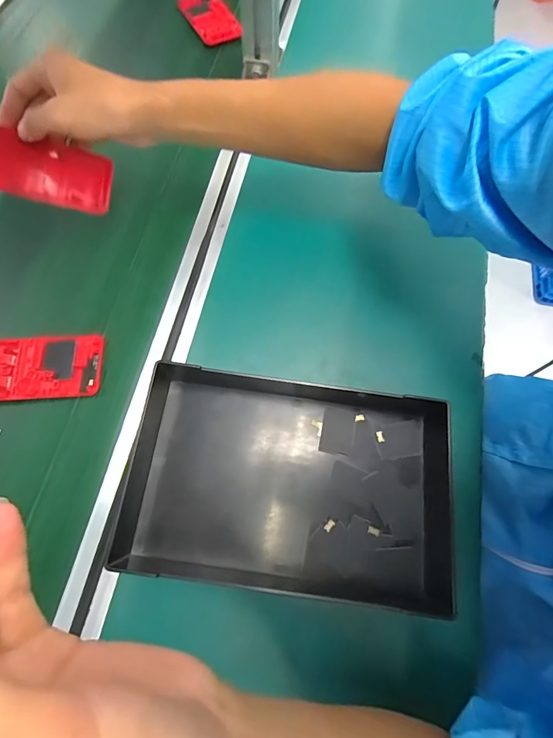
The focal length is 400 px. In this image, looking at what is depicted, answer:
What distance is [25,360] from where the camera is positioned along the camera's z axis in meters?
0.40

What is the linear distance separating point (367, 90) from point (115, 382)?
1.408ft

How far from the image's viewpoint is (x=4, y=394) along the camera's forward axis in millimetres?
392

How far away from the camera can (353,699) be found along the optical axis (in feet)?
1.07

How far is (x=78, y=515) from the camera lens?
0.46 m

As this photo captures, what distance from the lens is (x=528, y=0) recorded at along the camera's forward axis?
1.58m

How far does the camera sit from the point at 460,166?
0.28 m

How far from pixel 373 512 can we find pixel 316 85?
1.211 ft

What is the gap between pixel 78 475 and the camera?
468mm

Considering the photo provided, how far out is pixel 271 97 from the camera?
13.06 inches

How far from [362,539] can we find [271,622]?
0.10 m

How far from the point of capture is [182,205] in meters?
0.47

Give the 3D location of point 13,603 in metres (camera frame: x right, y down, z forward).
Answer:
(-0.107, 0.094, 0.173)

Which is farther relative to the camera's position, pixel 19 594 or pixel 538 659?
pixel 538 659

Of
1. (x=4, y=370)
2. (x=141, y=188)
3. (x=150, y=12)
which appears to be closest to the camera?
(x=4, y=370)

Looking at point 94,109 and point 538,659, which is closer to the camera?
point 94,109

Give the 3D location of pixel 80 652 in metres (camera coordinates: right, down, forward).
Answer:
(-0.080, 0.114, 0.174)

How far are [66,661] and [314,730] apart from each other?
11.3 centimetres

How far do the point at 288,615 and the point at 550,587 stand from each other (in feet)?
0.76

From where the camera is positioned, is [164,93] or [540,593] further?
[540,593]

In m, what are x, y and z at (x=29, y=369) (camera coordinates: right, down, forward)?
(-0.242, -0.001, 0.396)

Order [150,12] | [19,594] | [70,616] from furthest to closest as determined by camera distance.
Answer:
[150,12] → [70,616] → [19,594]

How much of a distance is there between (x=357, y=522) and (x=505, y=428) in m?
0.21
